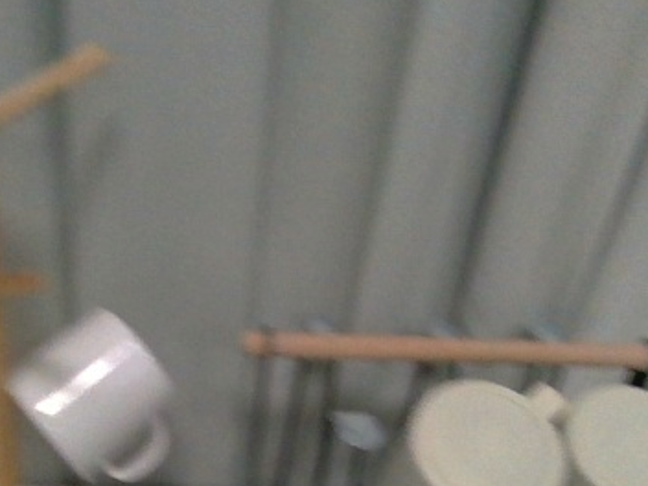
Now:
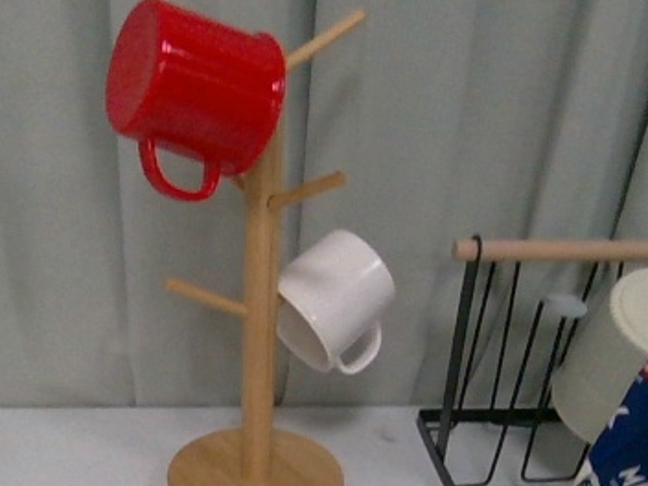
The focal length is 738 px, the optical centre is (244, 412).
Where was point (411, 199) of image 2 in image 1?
[205, 270]
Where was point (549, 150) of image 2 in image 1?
[370, 220]
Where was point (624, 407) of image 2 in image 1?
out of view
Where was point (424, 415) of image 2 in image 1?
out of view
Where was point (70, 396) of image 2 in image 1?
out of view
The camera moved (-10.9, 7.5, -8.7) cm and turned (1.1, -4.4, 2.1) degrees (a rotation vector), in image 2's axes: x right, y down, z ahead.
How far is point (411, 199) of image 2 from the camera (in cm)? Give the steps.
Match in image 1: (205, 270)
Lens distortion: small
Without the rotation = (205, 270) rotated by (-1.1, 4.4, -2.1) degrees = (257, 285)
Disparity in x = 257 − 411 = -154 px
Pixels from centre = 257 − 244 = 13 px
Depth = (focal length × move right − pixels from centre × move ahead) / disparity = (738 × (-10.9) − 13 × (-8.7)) / (-154) = (-8044.2 − (-113.1)) / (-154) = -7931.1 / (-154) = 51.5 cm
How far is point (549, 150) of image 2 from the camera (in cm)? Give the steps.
Match in image 1: (370, 220)
Lens distortion: small
Without the rotation = (370, 220) rotated by (-1.1, 4.4, -2.1) degrees = (421, 227)
Disparity in x = 421 − 549 = -128 px
Pixels from centre = 421 − 244 = 177 px
Depth = (focal length × move right − pixels from centre × move ahead) / disparity = (738 × (-10.9) − 177 × (-8.7)) / (-128) = (-8044.2 − (-1539.9)) / (-128) = -6504.3 / (-128) = 50.8 cm
